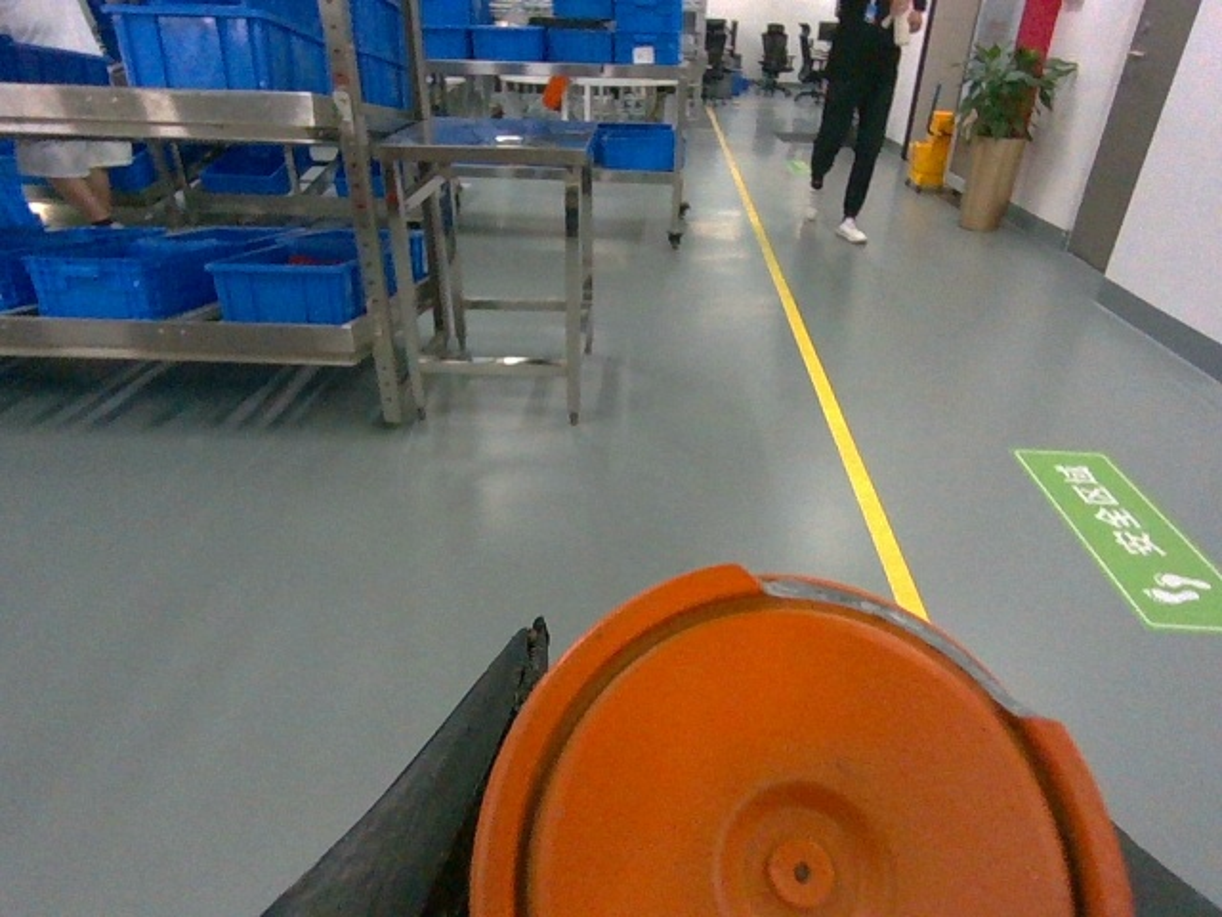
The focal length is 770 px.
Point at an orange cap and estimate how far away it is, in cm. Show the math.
Pixel: (793, 765)
Edge pixels: (505, 741), (1074, 741)
Span in pixels = 1074 - 505 = 569 px
Real span ~ 5.1 cm
Depth = focal length * real span / span in pixels = 770 * 5.1 / 569 = 6.9 cm
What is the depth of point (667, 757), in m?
0.069
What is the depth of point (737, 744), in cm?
6.9
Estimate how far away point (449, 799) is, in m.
0.068
